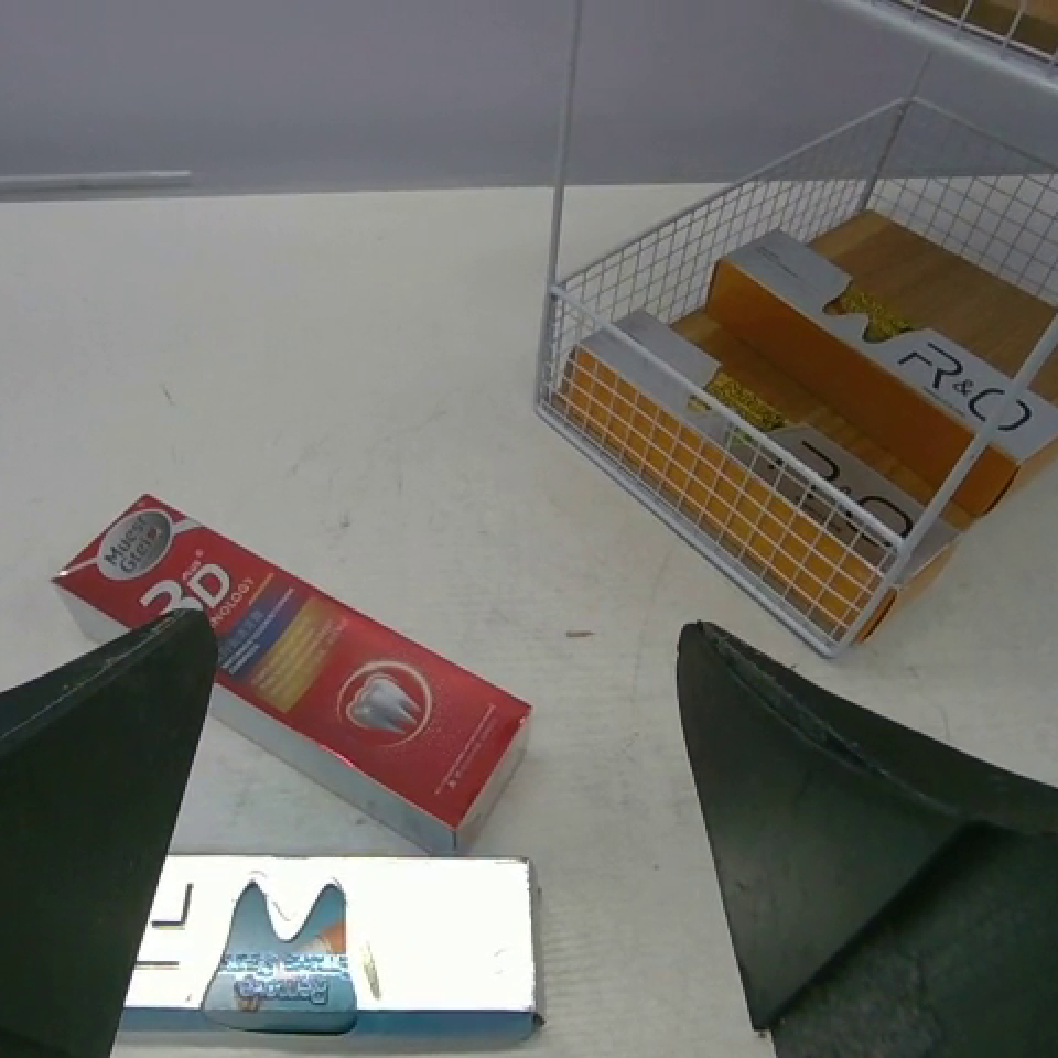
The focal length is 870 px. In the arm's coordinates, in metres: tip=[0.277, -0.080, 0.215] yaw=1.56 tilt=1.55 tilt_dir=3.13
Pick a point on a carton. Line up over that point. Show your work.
Carton: pixel (411, 737)
Spot straight below the gripper: (443, 904)
Offset right in the picture ~ -0.014 m
Offset up in the picture ~ 0.058 m
Picture right, in the arm's axes = (cos(yaw), sin(yaw)) = (cos(1.56), sin(1.56)) = (0.011, 1.000)
Picture up, in the arm's axes = (-sin(yaw), cos(yaw)) = (-1.000, 0.011)
Move = offset right * picture right + offset up * picture up = -0.014 * (0.011, 1.000) + 0.058 * (-1.000, 0.011) = (-0.058, -0.013) m
Target = tip + move = (0.277, -0.080) + (-0.058, -0.013) = (0.219, -0.093) m
Length of the move = sqrt((-0.058)**2 + (-0.013)**2) = 0.059 m
Already lined up (within 0.02 m)? 0.059 >= 0.02, so no
